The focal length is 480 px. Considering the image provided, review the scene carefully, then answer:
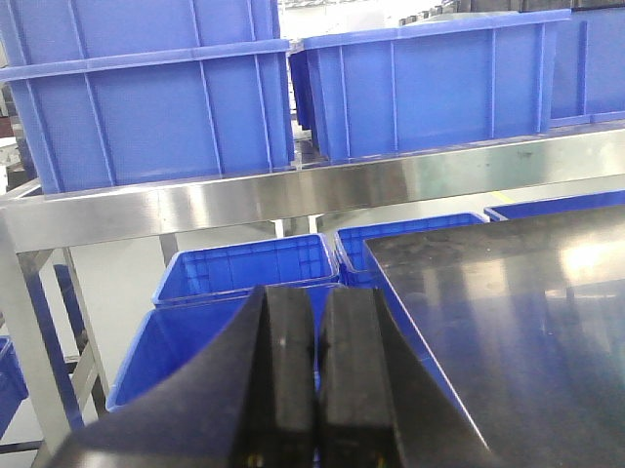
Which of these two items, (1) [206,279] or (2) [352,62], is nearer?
(2) [352,62]

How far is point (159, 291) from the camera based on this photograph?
109.3cm

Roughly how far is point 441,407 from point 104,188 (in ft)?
1.946

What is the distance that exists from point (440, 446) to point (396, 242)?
0.544m

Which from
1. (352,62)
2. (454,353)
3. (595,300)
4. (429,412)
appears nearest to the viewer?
(429,412)

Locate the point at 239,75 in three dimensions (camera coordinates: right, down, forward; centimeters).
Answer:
(-7.5, -16.8, 59.0)

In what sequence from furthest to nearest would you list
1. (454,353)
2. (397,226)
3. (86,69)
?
(397,226) → (86,69) → (454,353)

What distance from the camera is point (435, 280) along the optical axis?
494 mm

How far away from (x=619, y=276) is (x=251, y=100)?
44.0cm

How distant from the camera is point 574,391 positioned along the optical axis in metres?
0.323

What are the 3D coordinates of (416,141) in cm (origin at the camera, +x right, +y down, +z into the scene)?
(15.7, -9.7, 65.7)

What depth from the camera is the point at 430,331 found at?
40.9 cm

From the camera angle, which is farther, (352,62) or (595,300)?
(352,62)

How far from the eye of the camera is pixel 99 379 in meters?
1.463

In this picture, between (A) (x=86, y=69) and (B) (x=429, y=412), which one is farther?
(A) (x=86, y=69)

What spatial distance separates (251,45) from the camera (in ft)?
1.853

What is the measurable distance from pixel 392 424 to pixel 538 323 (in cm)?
38.3

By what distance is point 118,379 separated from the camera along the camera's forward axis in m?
0.781

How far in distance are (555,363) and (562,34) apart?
0.584 meters

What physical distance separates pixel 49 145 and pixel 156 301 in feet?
1.744

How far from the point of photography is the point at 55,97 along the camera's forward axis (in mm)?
577

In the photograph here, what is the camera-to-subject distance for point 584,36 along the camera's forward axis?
0.741 metres

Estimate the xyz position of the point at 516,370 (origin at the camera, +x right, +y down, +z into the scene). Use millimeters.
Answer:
(155, 114, 349)
